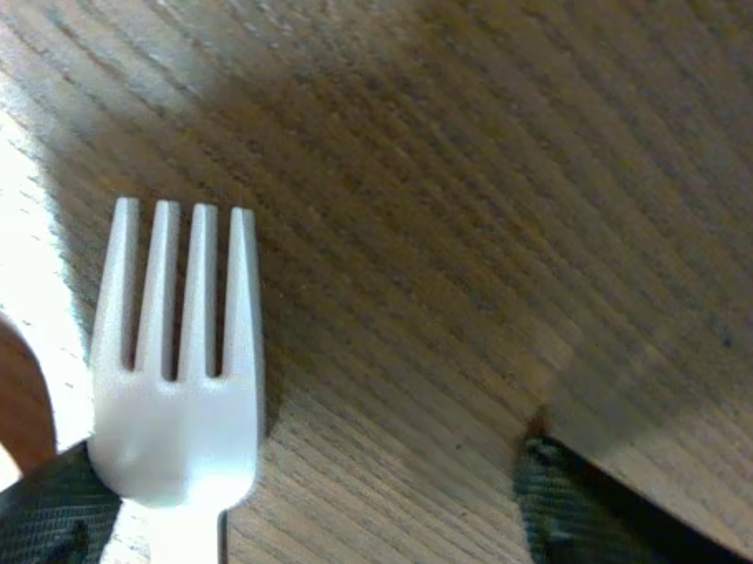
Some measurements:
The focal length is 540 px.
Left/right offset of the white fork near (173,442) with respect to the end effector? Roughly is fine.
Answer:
Looks like 2cm to the left.
